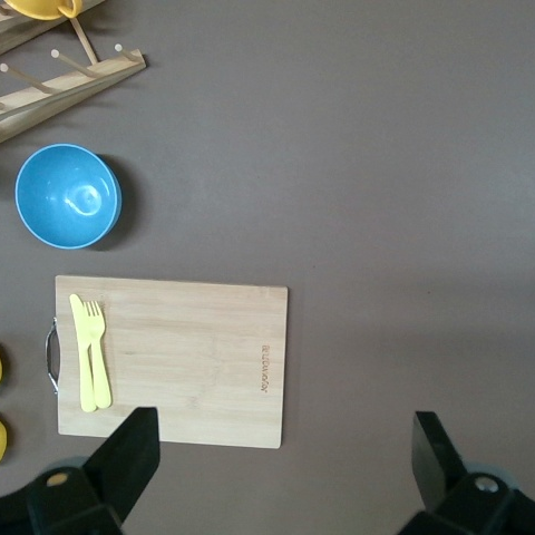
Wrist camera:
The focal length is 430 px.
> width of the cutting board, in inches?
12.7 in
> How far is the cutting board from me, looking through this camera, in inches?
24.2 in
